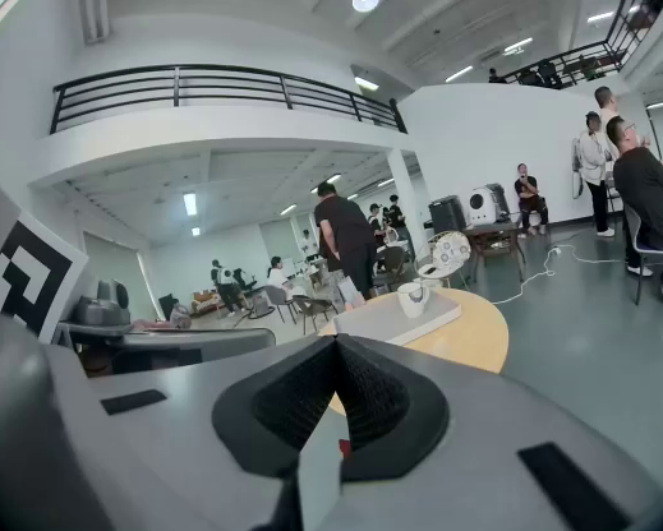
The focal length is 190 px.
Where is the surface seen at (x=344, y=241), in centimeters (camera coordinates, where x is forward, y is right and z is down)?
(160.2, 10.7, -19.7)

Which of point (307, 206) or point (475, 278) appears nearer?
point (475, 278)

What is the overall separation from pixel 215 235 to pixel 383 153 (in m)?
5.15

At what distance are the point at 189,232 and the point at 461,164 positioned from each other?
23.371ft

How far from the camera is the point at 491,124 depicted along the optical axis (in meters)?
2.45

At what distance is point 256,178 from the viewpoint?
10.711ft

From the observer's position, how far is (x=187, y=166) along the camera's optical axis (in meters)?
2.09

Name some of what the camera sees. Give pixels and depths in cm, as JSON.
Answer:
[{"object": "cup", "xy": [414, 296], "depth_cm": 54.9}]

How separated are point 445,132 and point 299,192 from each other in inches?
153.21

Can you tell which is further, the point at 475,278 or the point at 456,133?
the point at 456,133

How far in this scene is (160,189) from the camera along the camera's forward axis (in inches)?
90.68

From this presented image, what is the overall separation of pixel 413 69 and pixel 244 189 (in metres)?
7.26

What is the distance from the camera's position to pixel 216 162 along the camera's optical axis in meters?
2.33

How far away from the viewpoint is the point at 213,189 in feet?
10.11

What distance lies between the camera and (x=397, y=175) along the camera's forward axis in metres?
3.49

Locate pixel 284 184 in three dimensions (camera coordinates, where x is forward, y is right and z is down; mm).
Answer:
(4055, -1082, -1818)

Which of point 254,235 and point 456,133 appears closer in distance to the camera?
point 456,133

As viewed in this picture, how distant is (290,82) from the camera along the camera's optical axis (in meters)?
2.20
